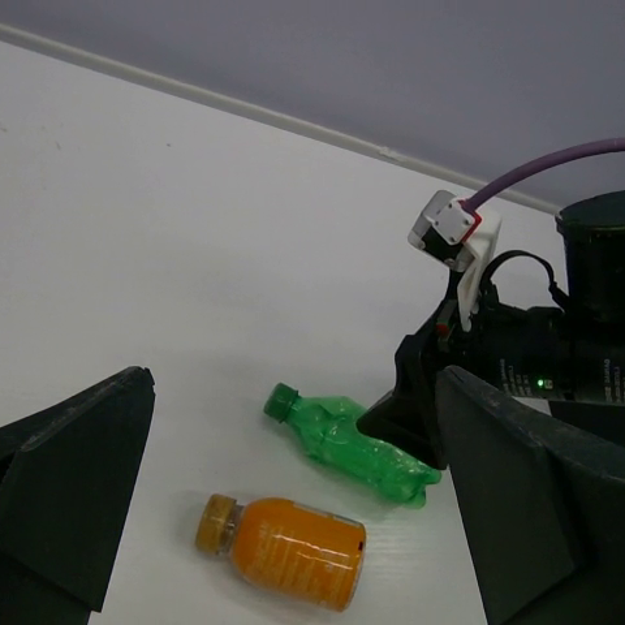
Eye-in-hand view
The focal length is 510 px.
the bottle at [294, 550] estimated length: 11.6 cm
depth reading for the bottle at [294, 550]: 34.5 cm
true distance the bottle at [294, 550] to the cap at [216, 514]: 6.1 cm
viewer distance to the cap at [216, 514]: 36.2 cm
